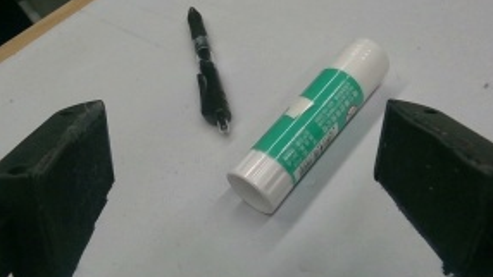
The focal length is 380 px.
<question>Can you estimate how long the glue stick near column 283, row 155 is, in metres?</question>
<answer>0.099</answer>
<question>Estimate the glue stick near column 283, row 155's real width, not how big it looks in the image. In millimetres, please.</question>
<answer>24</answer>
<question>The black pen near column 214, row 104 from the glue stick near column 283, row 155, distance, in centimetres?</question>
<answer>7.0</answer>
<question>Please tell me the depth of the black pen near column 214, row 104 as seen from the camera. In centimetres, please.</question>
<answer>21.3</answer>
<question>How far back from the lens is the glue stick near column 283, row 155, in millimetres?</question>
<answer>156</answer>
